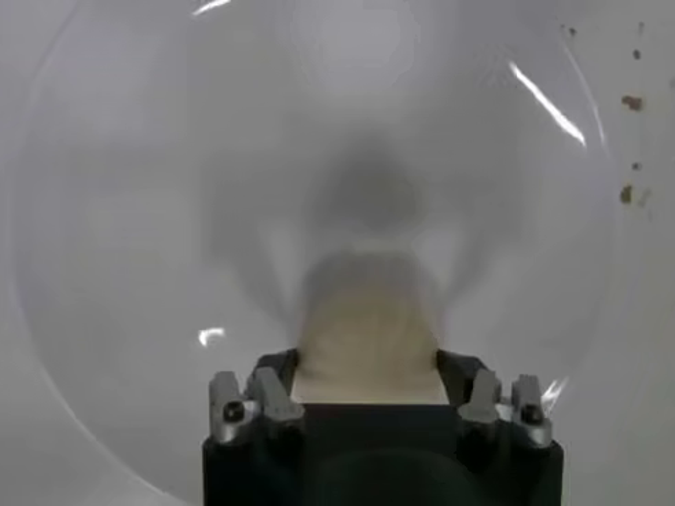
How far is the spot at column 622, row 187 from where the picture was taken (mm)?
272 millimeters

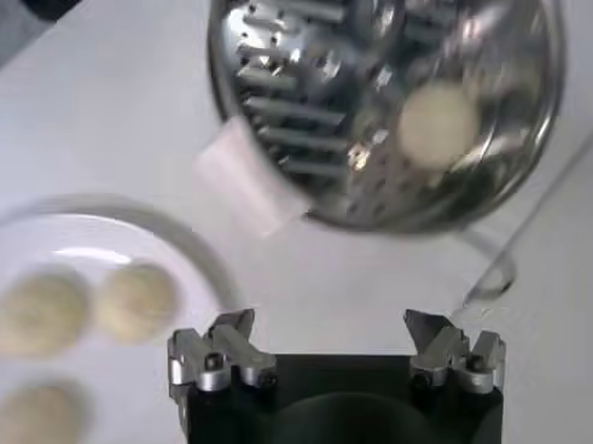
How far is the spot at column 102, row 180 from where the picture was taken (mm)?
431 millimeters

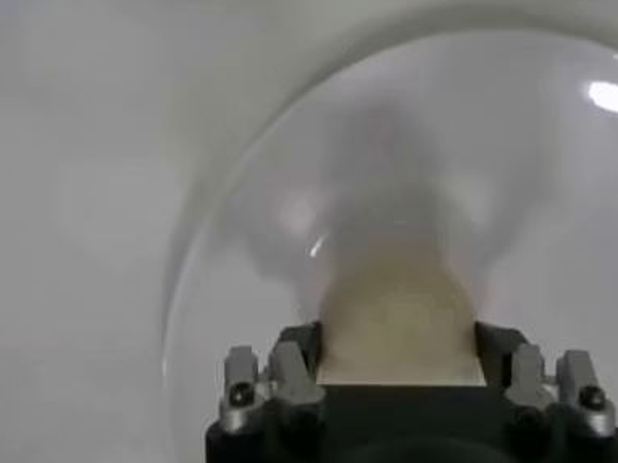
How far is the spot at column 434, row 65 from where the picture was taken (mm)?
231 millimeters

